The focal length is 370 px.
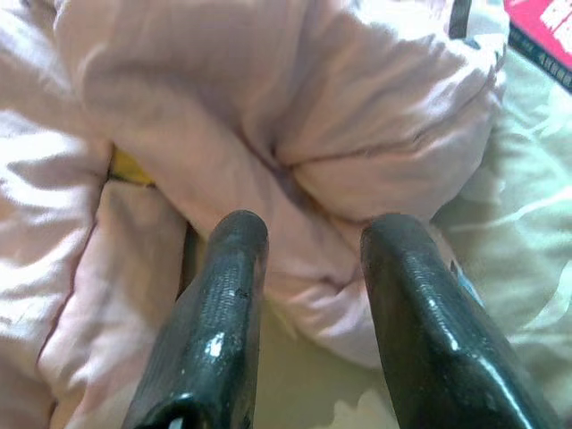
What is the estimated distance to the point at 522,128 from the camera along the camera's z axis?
22.1 cm

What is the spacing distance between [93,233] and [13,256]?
3.2 cm

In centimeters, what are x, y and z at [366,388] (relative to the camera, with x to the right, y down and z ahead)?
(4.0, 8.9, 18.2)

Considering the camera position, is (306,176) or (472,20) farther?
(472,20)

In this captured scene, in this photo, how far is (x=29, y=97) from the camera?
0.16 meters

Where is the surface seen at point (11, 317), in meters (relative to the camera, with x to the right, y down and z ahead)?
(-0.109, 0.041, 0.139)

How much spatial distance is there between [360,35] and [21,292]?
0.17 meters

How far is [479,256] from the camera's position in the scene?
190mm

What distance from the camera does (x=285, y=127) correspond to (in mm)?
166

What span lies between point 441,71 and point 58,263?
182mm

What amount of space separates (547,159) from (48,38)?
275mm

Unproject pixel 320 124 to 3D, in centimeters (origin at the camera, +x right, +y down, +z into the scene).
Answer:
(1.4, -3.9, 15.5)

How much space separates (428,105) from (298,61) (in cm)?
5.7

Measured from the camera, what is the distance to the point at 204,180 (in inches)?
6.17

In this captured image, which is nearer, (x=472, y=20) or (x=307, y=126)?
(x=307, y=126)

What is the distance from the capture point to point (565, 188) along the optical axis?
0.20 m

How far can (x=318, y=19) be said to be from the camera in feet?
0.43

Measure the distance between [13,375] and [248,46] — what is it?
15.7cm

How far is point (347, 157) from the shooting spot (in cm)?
16.0

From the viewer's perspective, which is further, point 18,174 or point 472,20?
point 472,20

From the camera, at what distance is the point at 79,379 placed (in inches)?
5.59
